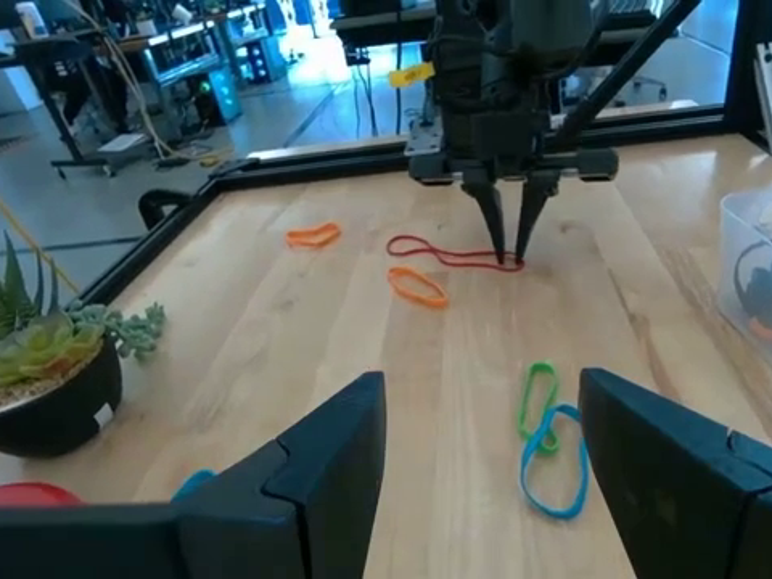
* **the plant seen at (x=47, y=348) lateral side vs the fingertips:** left
* **fingers to the plant seen at (x=47, y=348) forward along the tool axis (mm):** 195
